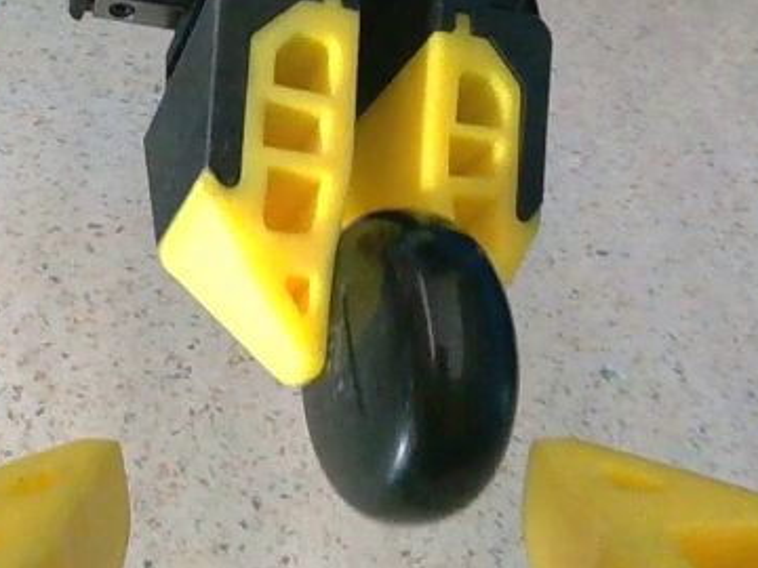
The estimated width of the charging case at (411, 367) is 1.1 inches.
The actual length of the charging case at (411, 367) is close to 1.8 inches.
